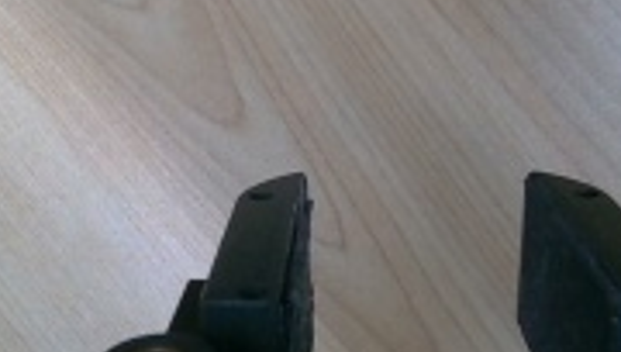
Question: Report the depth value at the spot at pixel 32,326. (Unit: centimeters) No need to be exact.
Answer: 19

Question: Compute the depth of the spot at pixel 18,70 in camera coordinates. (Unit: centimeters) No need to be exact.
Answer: 19

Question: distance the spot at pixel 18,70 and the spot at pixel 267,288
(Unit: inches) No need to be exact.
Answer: 5

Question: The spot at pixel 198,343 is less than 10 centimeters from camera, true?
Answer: yes

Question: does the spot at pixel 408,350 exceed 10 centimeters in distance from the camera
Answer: yes

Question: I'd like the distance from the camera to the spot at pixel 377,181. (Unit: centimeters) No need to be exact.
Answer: 18

